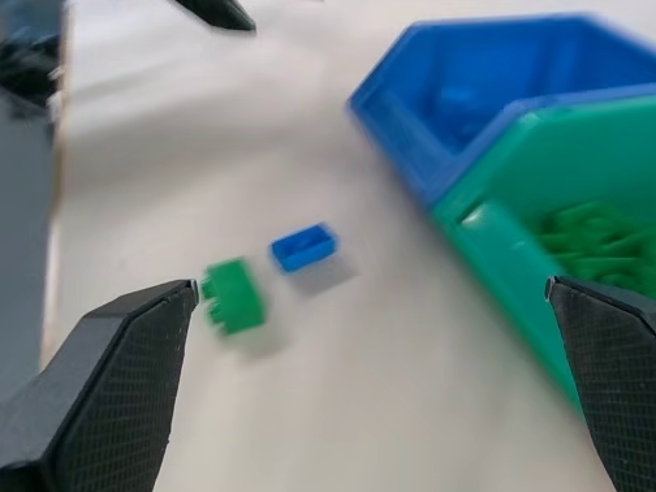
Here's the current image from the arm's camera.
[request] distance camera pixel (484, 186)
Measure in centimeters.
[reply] 23.5 centimeters
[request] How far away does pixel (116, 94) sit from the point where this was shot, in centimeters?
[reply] 42.7 centimeters
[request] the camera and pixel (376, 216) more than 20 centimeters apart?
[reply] yes
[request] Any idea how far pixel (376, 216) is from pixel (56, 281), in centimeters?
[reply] 17.3 centimeters
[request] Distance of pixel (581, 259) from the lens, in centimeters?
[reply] 23.7 centimeters
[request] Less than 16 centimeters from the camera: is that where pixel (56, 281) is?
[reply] no
